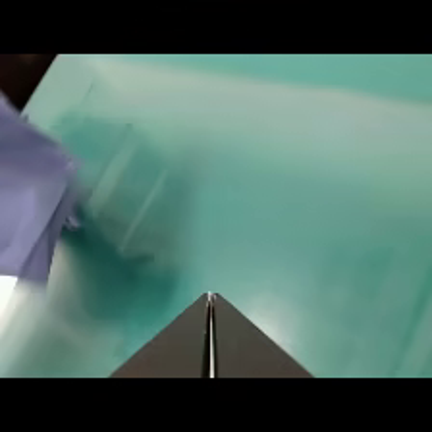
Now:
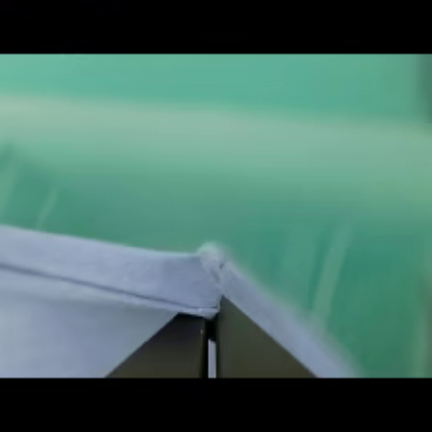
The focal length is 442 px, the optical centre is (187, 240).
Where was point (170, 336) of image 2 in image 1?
on the gripper
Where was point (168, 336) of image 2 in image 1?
on the gripper
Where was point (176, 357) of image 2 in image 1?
on the gripper
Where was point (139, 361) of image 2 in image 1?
on the gripper
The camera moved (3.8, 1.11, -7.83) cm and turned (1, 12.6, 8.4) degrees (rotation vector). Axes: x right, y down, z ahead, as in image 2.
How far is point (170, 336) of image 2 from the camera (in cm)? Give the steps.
In image 1: it moves with the camera, so can't triangulate
Depth ≈ 12.6 cm
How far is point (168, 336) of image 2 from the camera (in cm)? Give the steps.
In image 1: it moves with the camera, so can't triangulate
Depth ≈ 12.6 cm
